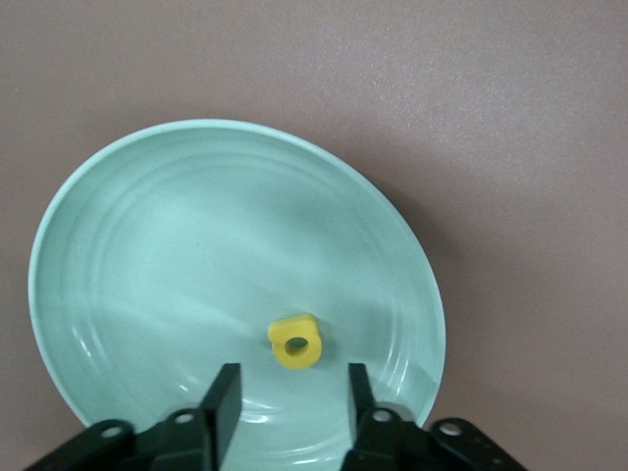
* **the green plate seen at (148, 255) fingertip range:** 95 mm
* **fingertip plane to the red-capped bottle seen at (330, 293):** Not found
